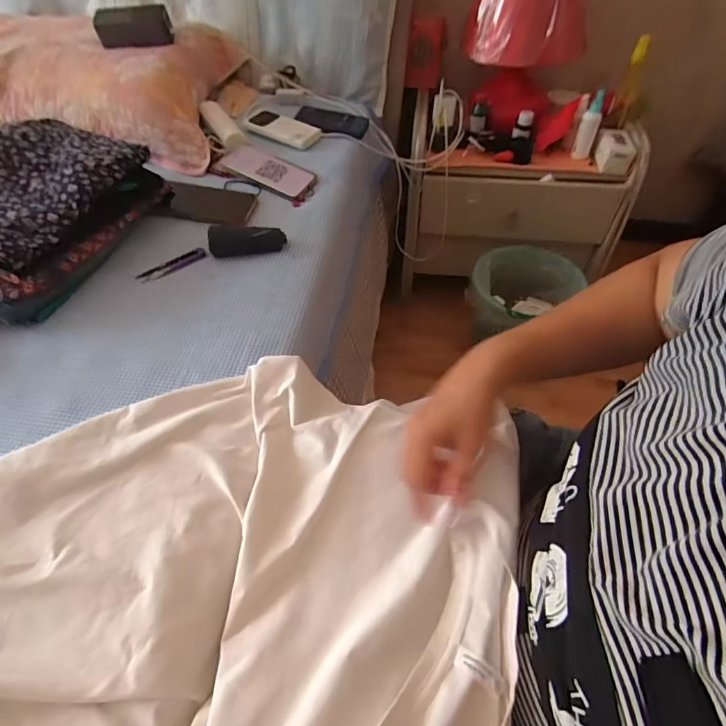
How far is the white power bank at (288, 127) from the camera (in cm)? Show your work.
Opposite edges: (246, 117), (316, 142)
True span across the view ≈ 14.5 cm
Span in pixels = √((316 - 246)² + (142 - 117)²) = 74 px
Focal length ≈ 450 px
Depth = focal length · true span / span in pixels = 450 · 14.5 / 74 = 88.2 cm
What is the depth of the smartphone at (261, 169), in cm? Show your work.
Opposite edges: (226, 153), (307, 190)
True span across the view ≈ 15.8 cm
Span in pixels = √((307 - 226)² + (190 - 153)²) = 89 px
Depth = focal length · true span / span in pixels = 450 · 15.8 / 89 = 79.9 cm
